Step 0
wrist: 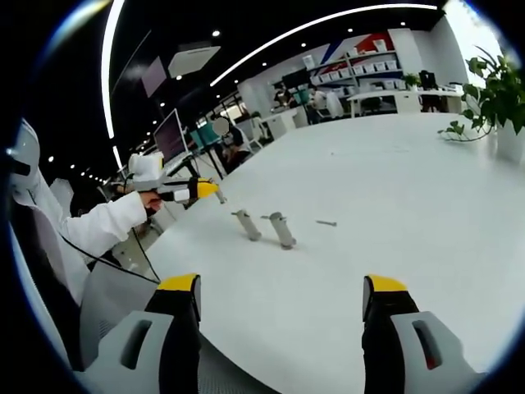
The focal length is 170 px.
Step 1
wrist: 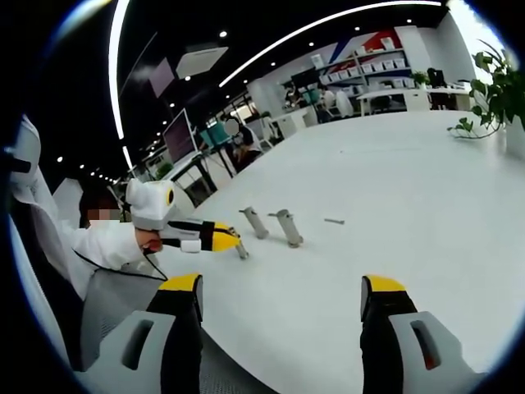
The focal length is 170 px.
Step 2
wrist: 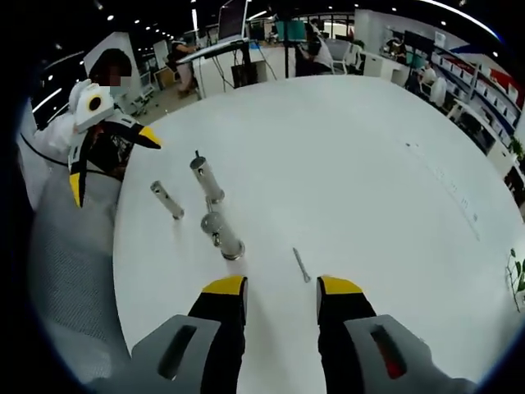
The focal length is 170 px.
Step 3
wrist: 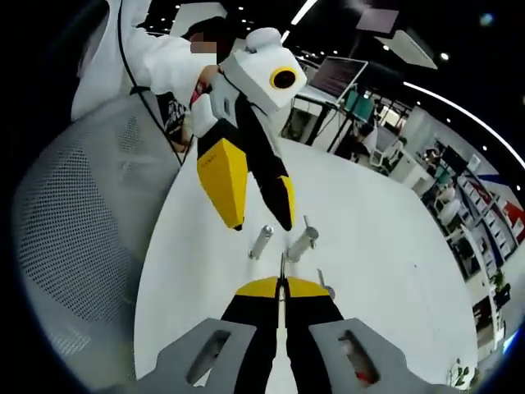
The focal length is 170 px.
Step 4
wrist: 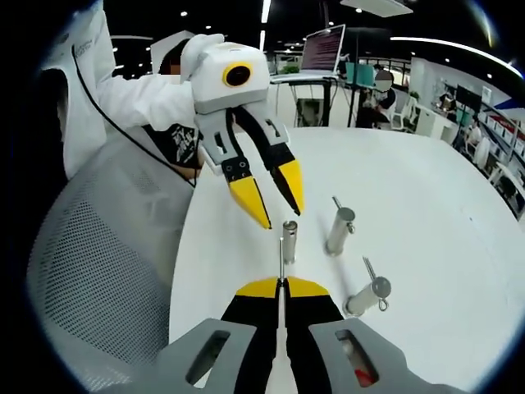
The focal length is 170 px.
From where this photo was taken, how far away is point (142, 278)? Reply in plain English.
About 6.6 in.
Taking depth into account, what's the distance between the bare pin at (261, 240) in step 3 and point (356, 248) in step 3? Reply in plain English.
8.5 in or so.
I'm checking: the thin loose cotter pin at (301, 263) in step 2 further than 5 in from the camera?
yes
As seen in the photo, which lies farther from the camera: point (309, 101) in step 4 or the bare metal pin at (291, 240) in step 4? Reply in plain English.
The more distant is point (309, 101) in step 4.
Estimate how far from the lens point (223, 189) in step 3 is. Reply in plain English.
It's roughly 3.8 in from the lens.
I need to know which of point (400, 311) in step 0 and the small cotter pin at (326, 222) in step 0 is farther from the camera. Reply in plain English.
The small cotter pin at (326, 222) in step 0 is farther.
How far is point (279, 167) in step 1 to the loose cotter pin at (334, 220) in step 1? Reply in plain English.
Somewhere around 15.6 in.
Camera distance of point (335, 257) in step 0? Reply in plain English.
I'd estimate 9.0 in.
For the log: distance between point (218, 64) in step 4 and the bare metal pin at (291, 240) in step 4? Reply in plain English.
It comes to 6.7 in.
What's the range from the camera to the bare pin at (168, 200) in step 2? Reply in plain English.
Maybe 7.2 in.
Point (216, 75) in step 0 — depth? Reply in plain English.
Depth: 158.4 in.
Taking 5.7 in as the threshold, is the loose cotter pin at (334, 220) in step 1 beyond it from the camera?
yes
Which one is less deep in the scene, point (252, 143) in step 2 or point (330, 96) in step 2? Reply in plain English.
Point (252, 143) in step 2 is nearer the lens.
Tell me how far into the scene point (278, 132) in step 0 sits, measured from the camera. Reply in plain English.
About 136.8 in from the camera.
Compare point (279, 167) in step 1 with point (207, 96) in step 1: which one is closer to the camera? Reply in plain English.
Going with point (279, 167) in step 1.
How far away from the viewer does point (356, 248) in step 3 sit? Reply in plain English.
12.2 in.
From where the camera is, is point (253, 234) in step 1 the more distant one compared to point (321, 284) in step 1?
yes
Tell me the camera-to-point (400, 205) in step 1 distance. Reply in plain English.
9.4 in, roughly.
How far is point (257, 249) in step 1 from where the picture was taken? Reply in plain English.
Approximately 12.2 in.
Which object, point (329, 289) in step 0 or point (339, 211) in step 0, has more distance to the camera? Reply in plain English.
Point (339, 211) in step 0 is more distant.
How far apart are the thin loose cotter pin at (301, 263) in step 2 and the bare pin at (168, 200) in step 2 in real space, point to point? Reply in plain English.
That's roughly 6.5 in.
